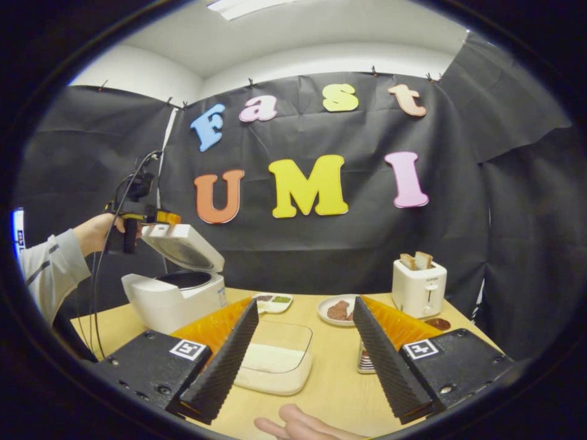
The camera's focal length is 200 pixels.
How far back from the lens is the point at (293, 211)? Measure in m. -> around 0.92 meters
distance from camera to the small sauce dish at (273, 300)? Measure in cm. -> around 69 centimeters
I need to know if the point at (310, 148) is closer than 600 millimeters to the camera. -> no
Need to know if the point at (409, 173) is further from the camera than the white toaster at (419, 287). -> yes
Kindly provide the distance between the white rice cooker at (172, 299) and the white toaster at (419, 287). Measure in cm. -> around 63 centimeters
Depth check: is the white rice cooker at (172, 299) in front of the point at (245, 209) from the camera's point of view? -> yes
